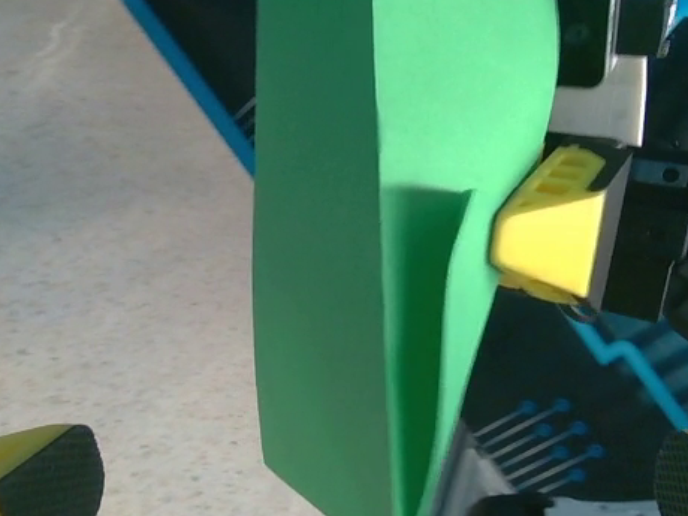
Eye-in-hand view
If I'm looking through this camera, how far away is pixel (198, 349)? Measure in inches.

Roughly 19.4 in.

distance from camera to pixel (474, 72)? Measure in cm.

15.9 cm or so.

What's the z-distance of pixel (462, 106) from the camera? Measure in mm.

Depth: 156 mm.

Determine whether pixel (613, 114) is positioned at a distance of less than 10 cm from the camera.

no

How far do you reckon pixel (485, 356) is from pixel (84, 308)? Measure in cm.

The distance is about 50.4 cm.

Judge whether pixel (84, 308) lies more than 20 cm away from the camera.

yes

